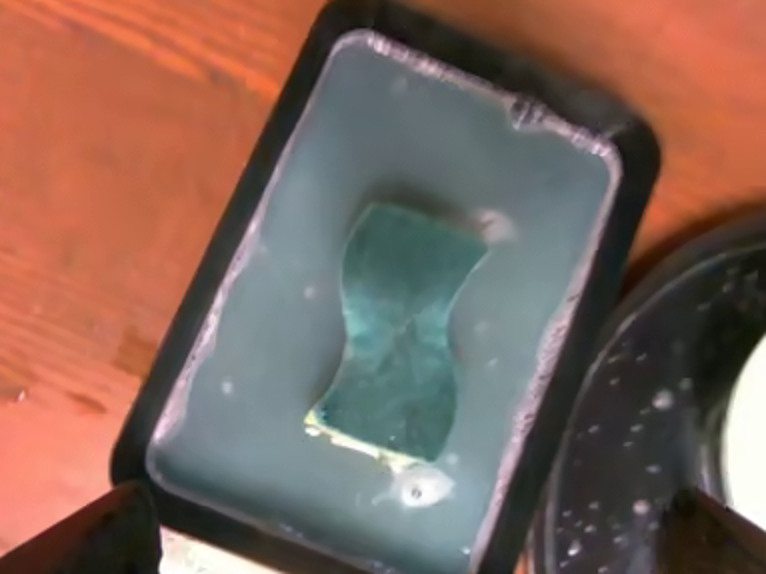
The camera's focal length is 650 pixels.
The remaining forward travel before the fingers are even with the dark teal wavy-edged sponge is 0.204 metres.
